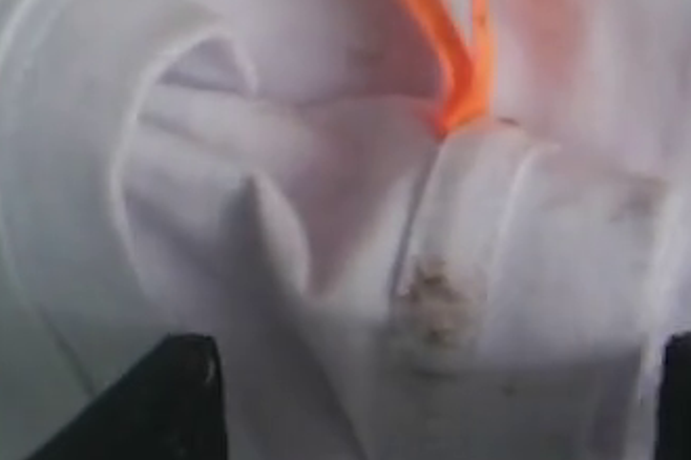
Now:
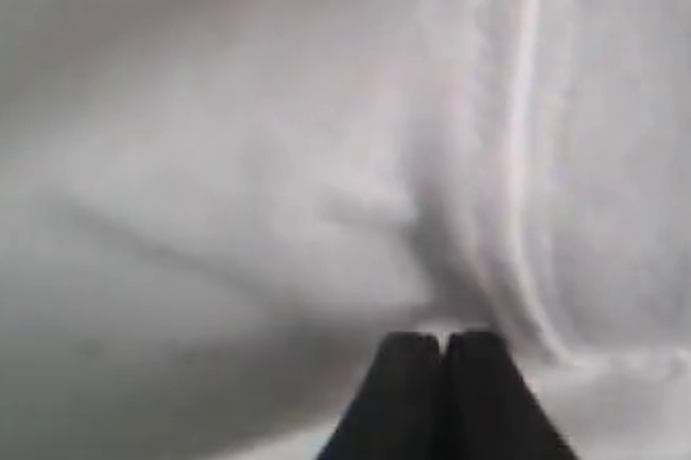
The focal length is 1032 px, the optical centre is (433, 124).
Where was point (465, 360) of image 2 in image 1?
on the gripper
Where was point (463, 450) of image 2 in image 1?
on the gripper
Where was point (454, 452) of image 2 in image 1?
on the gripper
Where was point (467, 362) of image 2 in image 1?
on the gripper
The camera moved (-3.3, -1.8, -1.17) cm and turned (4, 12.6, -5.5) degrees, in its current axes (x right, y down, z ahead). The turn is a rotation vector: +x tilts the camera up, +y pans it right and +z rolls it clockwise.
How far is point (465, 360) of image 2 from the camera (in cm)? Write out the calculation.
In image 1: it moves with the camera, so can't triangulate
Estimated depth: about 10.7 cm
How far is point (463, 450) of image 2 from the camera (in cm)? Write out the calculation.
In image 1: it moves with the camera, so can't triangulate
Estimated depth: about 9.2 cm
